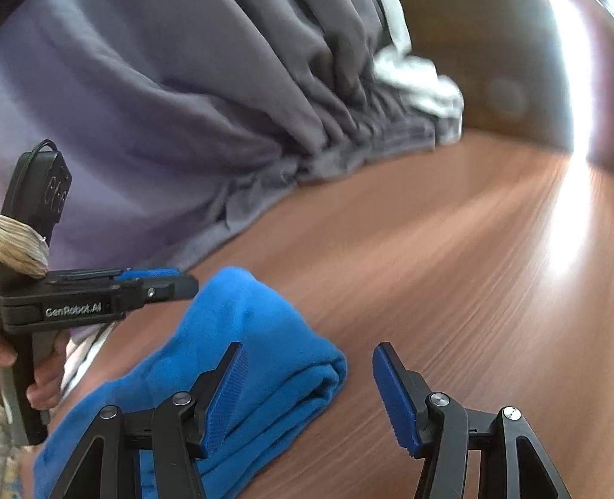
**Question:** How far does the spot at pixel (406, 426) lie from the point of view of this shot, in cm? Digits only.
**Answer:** 6.5

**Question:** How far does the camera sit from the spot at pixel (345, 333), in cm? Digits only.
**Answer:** 19.3

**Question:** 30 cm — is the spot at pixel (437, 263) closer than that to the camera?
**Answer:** yep

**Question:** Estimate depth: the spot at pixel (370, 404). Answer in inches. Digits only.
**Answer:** 5.7

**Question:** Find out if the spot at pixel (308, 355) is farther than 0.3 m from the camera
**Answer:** nope

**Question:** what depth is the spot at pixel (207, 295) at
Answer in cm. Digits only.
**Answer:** 21.9

